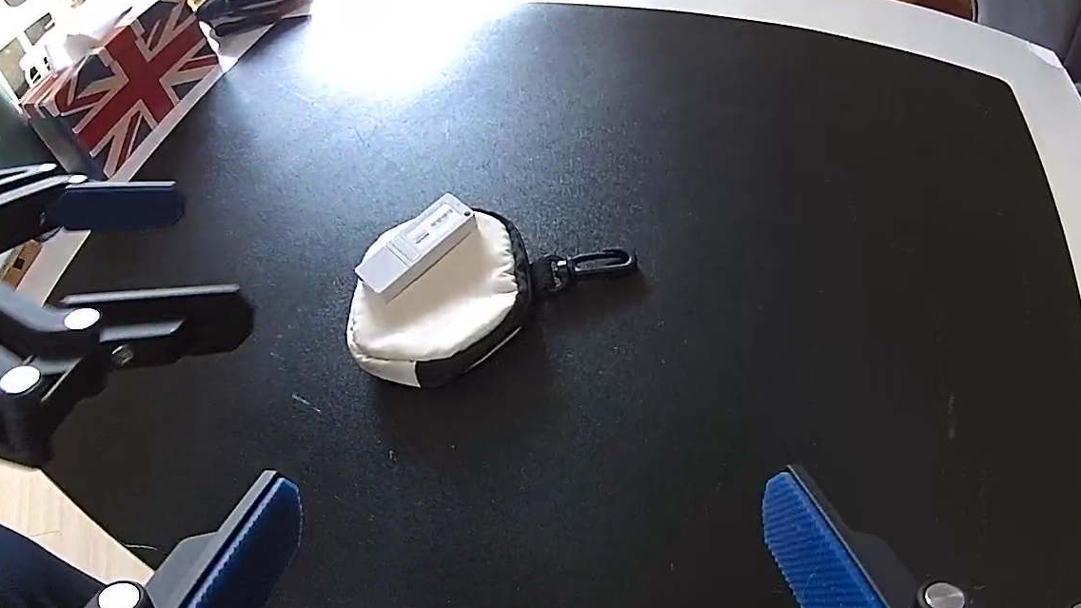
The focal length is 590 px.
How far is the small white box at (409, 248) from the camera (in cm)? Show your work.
True size ≈ 5.8 cm
Edges: (363, 286), (465, 203)
Size in the image = √((465 - 363)² + (286 - 203)²) = 132 px
Distance from the camera = focal length · true size / size in the image = 590 · 5.8 / 132 = 25.9 cm
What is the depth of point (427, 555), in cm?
20.0
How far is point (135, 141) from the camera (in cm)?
40.8
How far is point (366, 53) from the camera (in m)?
0.409
